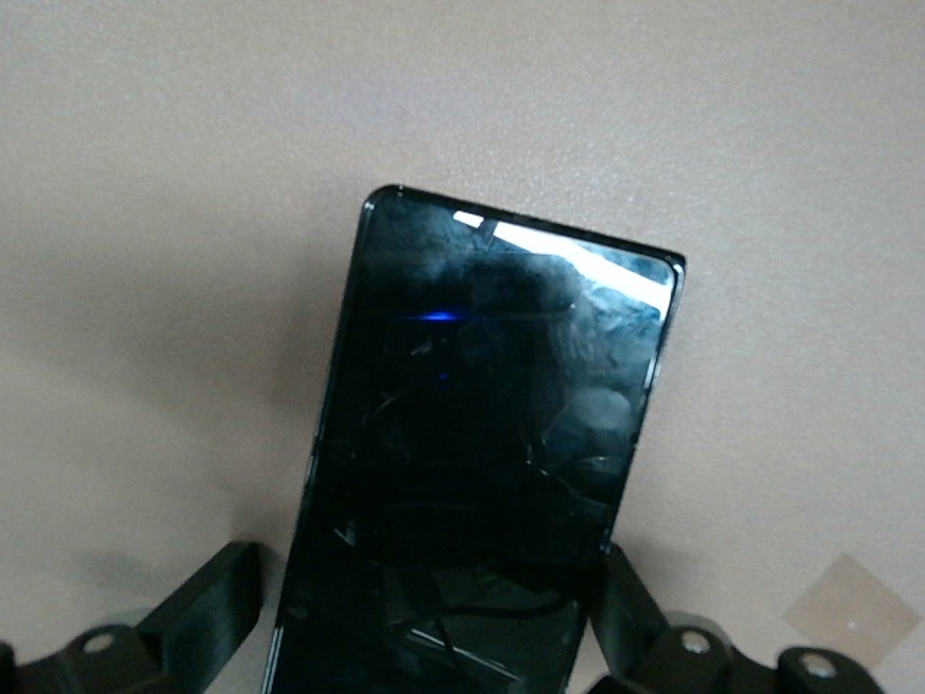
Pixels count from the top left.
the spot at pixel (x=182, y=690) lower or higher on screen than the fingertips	lower
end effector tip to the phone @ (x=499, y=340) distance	7.8 cm
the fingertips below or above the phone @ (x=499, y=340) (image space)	below
